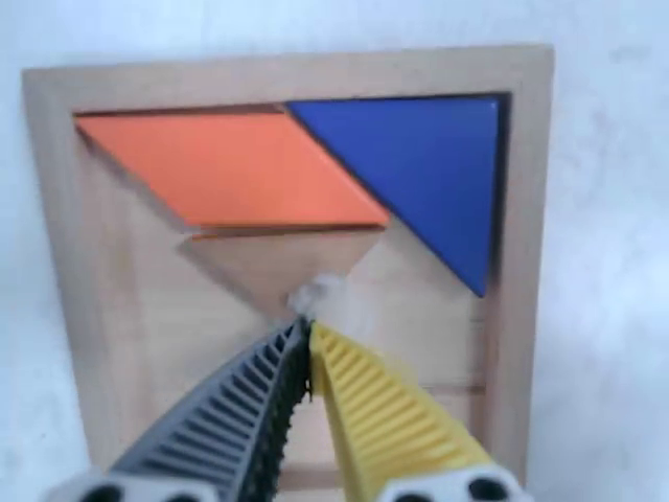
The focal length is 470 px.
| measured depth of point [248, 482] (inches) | 3.1 |
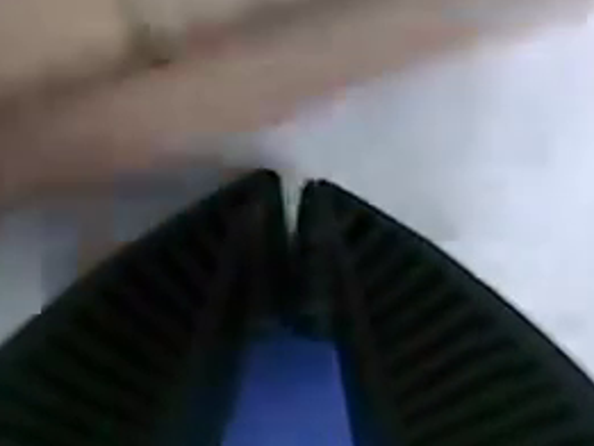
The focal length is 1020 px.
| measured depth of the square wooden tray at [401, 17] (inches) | 4.6 |
